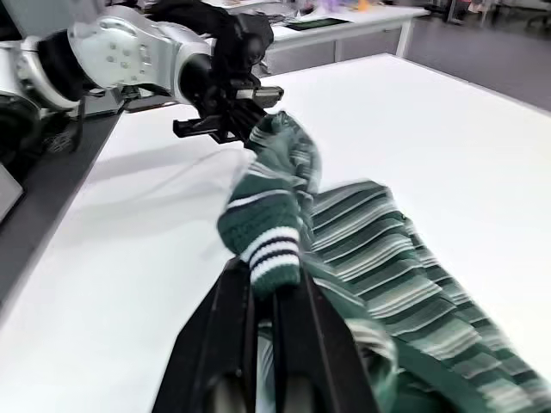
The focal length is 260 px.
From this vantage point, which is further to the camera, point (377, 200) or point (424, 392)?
point (377, 200)

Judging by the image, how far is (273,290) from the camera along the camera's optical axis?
0.069 m

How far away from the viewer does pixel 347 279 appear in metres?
0.209

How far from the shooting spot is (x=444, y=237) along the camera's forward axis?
0.797 feet

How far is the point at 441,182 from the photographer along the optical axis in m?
0.300

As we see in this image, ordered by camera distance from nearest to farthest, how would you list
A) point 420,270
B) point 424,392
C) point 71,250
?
point 424,392, point 420,270, point 71,250

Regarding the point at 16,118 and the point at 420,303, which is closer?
the point at 420,303

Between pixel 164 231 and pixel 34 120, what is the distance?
0.168 m

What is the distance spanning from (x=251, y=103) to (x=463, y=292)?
23.9 centimetres

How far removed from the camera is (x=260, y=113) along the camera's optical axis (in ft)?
0.814

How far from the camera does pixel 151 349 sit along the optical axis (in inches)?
7.88

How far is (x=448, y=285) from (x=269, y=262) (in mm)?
195

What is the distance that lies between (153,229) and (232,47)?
0.205 m

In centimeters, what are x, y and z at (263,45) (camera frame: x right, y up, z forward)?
(-0.8, 14.5, 21.3)

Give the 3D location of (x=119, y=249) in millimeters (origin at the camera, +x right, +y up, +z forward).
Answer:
(-166, -28, 280)

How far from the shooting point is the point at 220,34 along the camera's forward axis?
8.42 inches

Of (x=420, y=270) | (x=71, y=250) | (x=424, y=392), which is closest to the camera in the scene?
(x=424, y=392)

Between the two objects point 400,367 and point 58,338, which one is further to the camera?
point 58,338

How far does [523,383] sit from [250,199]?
0.197 metres

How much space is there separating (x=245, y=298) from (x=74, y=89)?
0.324m

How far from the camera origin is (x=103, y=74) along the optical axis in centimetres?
25.7

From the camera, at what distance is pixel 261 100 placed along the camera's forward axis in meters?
0.251

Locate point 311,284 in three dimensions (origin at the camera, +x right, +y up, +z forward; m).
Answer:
(0.010, -0.016, 0.070)
